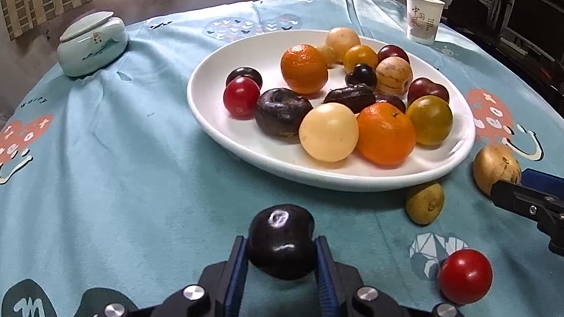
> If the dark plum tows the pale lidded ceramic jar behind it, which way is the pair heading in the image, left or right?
right
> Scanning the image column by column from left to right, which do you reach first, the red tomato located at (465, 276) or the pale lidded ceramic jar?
the pale lidded ceramic jar
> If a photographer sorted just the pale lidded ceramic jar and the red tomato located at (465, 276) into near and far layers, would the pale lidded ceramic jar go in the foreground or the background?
the background
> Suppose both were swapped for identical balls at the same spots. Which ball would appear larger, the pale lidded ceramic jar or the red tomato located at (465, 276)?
the red tomato
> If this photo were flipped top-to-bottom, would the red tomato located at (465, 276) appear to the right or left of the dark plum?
right
